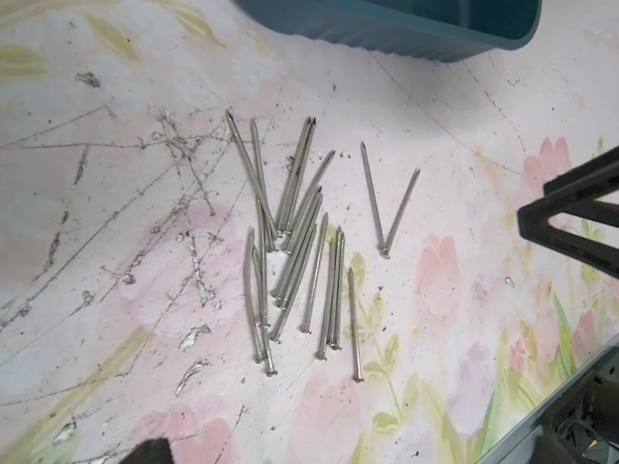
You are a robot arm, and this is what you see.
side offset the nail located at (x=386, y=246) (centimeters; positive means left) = -2.7
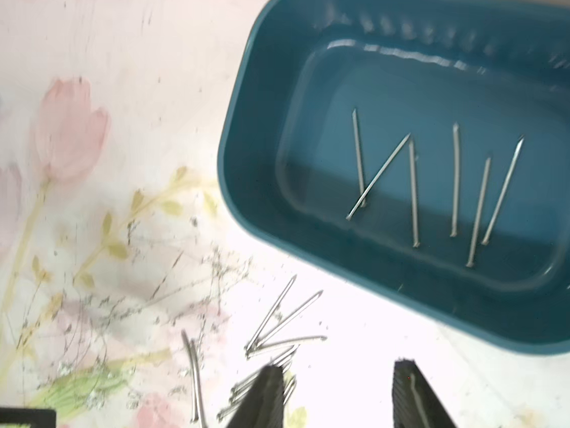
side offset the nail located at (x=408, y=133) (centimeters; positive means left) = -5.3
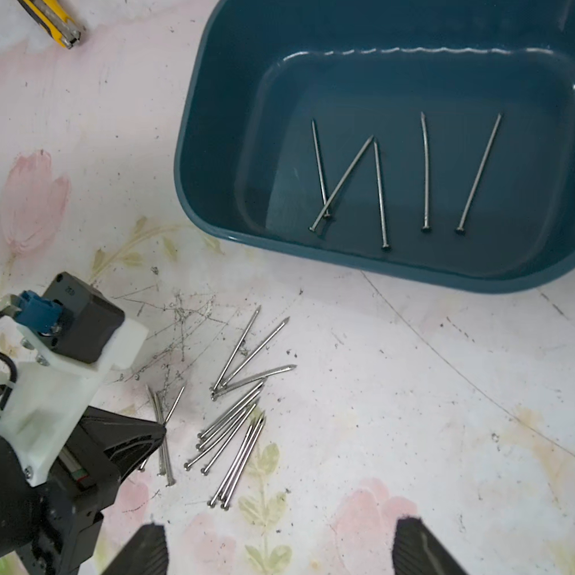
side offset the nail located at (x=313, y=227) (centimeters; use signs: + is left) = -2.4
